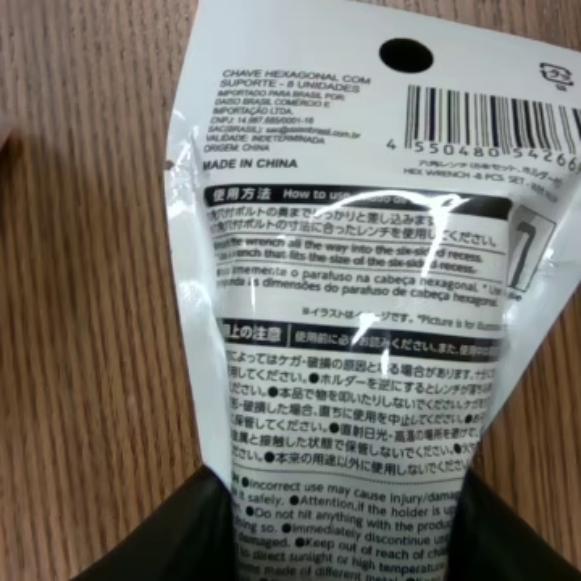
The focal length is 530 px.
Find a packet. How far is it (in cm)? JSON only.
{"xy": [396, 175], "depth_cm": 7.9}
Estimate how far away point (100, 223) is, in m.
0.098
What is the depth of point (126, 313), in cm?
9.8
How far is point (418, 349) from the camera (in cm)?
7.5
